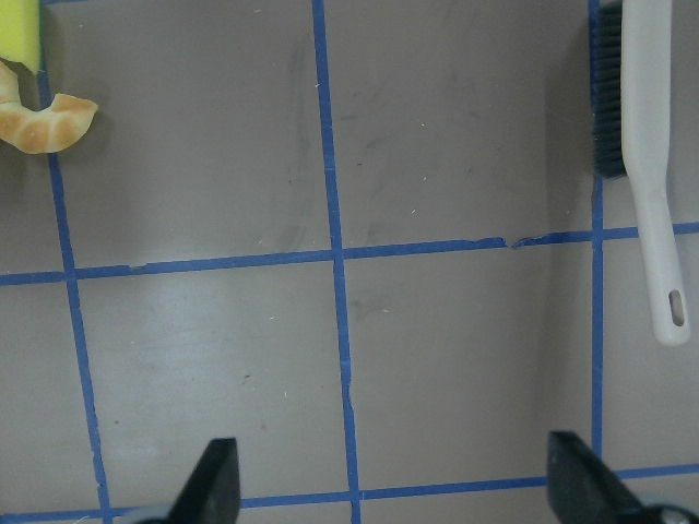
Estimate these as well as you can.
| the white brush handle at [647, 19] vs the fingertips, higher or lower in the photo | higher |
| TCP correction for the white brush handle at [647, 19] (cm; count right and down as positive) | [21.6, -22.3] |
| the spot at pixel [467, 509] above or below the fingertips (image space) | below |
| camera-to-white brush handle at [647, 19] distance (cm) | 39.3 |
